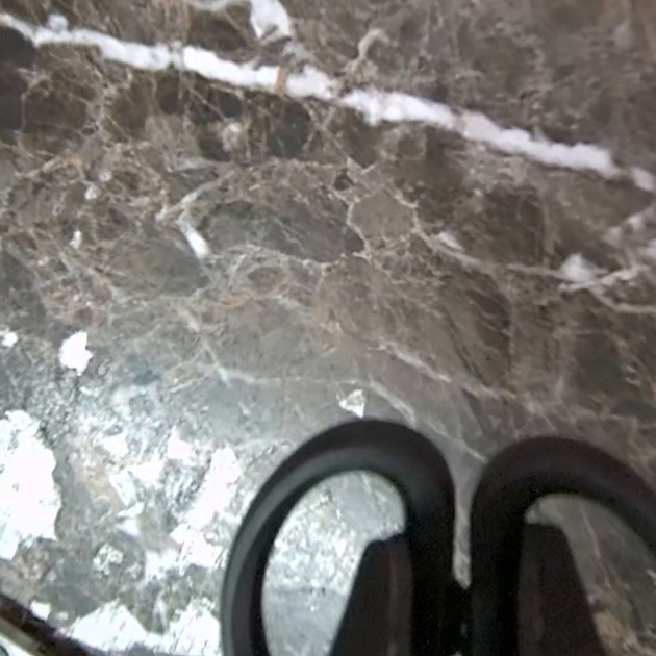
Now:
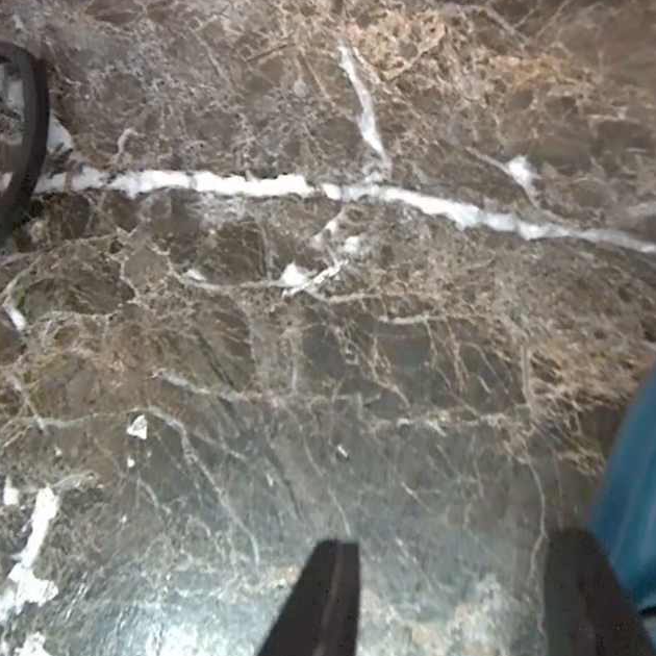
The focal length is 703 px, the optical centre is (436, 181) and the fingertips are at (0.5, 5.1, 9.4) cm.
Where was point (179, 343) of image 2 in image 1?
[418, 317]
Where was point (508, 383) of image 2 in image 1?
out of view
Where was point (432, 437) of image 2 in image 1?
out of view
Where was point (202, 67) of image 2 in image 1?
out of view
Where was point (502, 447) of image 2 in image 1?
out of view
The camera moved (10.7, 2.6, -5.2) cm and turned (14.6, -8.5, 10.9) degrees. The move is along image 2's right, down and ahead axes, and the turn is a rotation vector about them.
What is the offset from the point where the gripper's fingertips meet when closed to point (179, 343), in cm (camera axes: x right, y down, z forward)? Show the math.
Same point in image 1: (418, 317)
Lens distortion: small
Without the rotation = (418, 317) rotated by (-14.6, 8.5, -10.9) degrees = (573, 509)
Disparity in x = 573 − 179 = 394 px
Pixels from centre = 573 − 436 = 137 px
Depth = (focal length × move right − pixels from centre × move ahead) ÷ disparity = (703 × 10.7 − 137 × (-5.2)) ÷ 394 = (7522.1 − (-712.4)) ÷ 394 = 8234.5 ÷ 394 = 20.9 cm
Right of the camera ≈ -7.7 cm
Down from the camera ≈ 4.5 cm
From the fingertips = (right, down, depth) − fingertips = (-7.7, 4.5, 20.9) − (0.5, 5.1, 9.4) = (-8.2, -0.6, 11.5) cm
Between the fingers? no
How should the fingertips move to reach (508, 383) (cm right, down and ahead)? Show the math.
Same point in image 1: out of view, so can't triangulate
Estimated depth ≈ 18.8 cm
Right of the camera ≈ 1.9 cm
Down from the camera ≈ 5.1 cm
From the fingertips = (right, down, depth) − fingertips = (1.9, 5.1, 18.8) − (0.5, 5.1, 9.4) = (1.4, 0.0, 9.4) cm
Between the fingers? no
